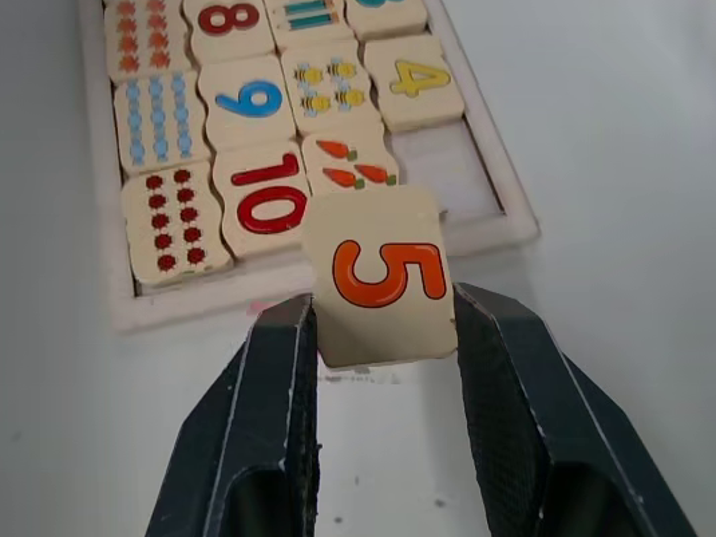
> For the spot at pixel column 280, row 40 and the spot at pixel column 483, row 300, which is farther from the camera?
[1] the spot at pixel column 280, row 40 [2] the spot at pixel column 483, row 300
1
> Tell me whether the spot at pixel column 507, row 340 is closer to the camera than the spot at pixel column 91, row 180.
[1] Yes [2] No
1
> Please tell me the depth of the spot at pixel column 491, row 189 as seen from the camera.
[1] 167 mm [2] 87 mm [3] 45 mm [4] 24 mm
1
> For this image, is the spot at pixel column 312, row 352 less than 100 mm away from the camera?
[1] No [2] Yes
2
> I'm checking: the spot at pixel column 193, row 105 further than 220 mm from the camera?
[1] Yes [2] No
2
